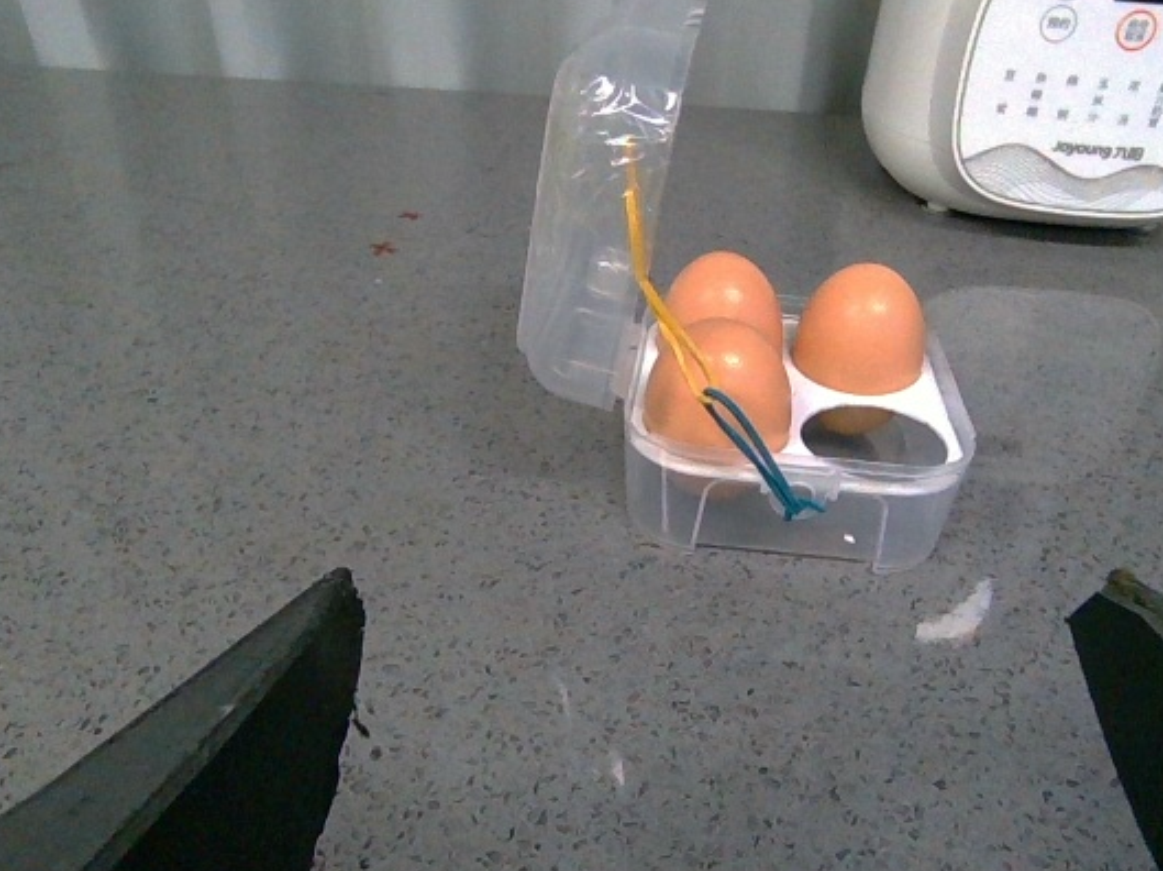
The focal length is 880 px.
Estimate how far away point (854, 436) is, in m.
0.264
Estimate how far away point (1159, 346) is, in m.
0.384
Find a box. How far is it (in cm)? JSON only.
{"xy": [884, 487], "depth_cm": 23.1}
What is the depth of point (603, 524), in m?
0.262
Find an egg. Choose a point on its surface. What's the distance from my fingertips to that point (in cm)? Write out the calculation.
Where the fingertips would meet: at (717, 603), depth ≈ 10.2 cm
Egg: at (722, 284), depth ≈ 26.8 cm
Ahead = object depth - fingertip depth = 26.8 - 10.2 = 16.6 cm
Right of the fingertips ≈ 1.6 cm
Down from the fingertips ≈ -6.2 cm
Straight-line distance = sqrt(ahead^2 + right^2 + down^2) = sqrt(16.6^2 + 1.6^2 + (-6.2)^2) = 17.8 cm
